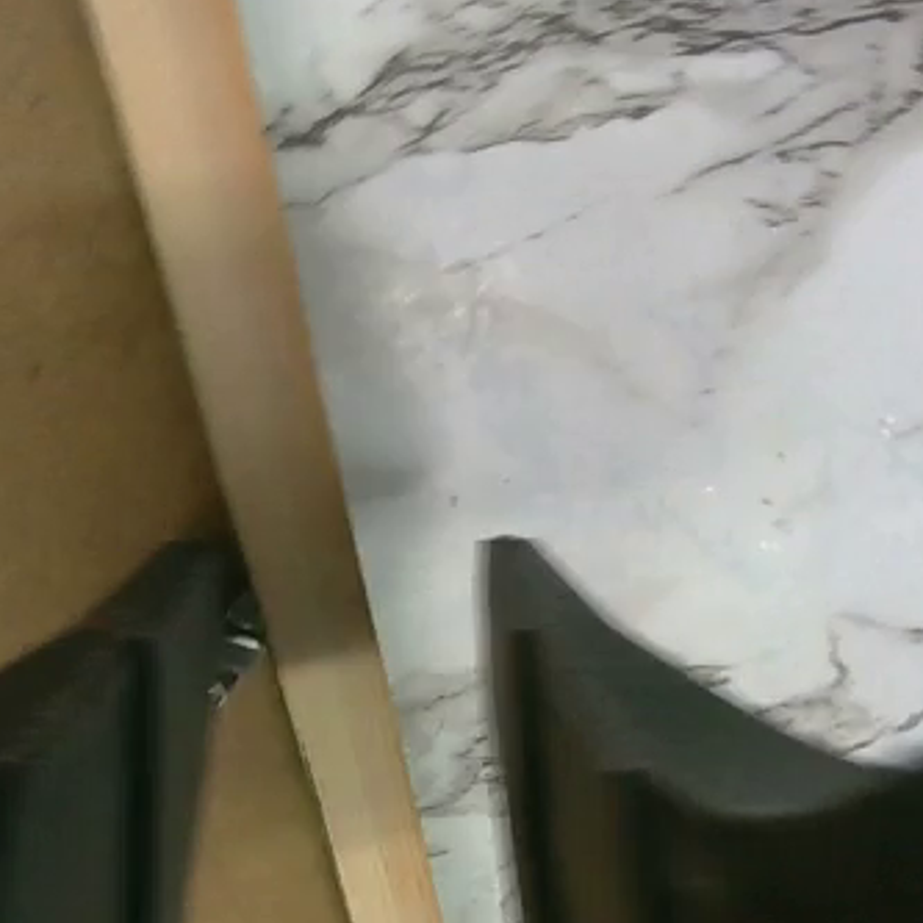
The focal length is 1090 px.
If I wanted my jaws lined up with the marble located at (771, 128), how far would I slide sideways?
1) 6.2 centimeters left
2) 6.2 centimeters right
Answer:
2) 6.2 centimeters right
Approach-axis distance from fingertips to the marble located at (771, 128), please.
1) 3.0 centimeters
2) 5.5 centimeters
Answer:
2) 5.5 centimeters
